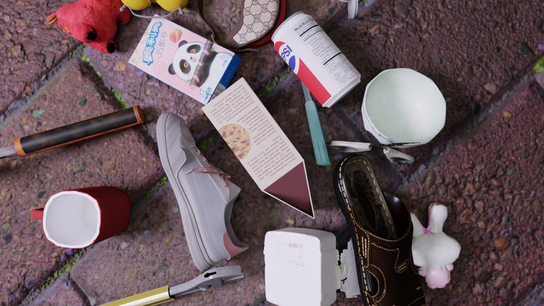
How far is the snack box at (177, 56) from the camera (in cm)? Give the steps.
Edges: (142, 36), (228, 84)
Actual size parallel to the image plane ~ 14.9 cm
Size in pixels = sqrt((228 - 142)**2 + (84 - 36)**2) = 98 px
Focal length ~ 390 px
Distance from the camera = focal length * actual size / size in pixels = 390 * 14.9 / 98 = 59.3 cm
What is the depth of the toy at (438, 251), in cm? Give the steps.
Edges: (413, 212), (439, 288)
Actual size parallel to the image plane ~ 11.8 cm
Size in pixels = sqrt((439 - 413)**2 + (288 - 212)**2) = 80 px
Distance from the camera = focal length * actual size / size in pixels = 390 * 11.8 / 80 = 57.5 cm
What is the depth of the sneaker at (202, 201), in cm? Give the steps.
Edges: (170, 112), (219, 262)
Actual size parallel to the image plane ~ 22.9 cm
Size in pixels = sqrt((219 - 170)**2 + (262 - 112)**2) = 158 px
Distance from the camera = focal length * actual size / size in pixels = 390 * 22.9 / 158 = 56.5 cm
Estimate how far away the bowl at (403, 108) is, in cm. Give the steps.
Edges: (361, 108), (446, 108)
Actual size parallel to the image plane ~ 12.2 cm
Size in pixels = 446 - 361 = 85 px
Distance from the camera = focal length * actual size / size in pixels = 390 * 12.2 / 85 = 56.0 cm
